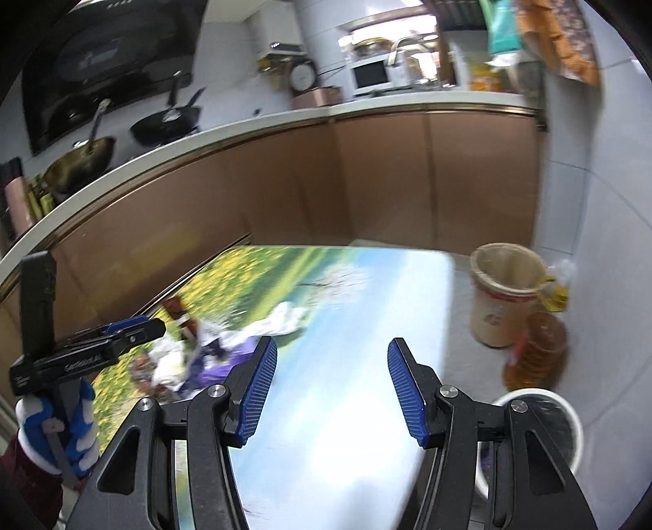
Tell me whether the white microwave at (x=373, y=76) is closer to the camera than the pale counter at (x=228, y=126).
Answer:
nope
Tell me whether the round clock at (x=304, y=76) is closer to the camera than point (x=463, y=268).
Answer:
nope
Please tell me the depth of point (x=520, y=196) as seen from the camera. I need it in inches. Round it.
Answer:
29
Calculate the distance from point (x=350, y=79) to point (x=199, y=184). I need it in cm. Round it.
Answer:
134
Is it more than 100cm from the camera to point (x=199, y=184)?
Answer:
nope
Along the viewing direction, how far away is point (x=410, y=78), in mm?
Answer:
1067
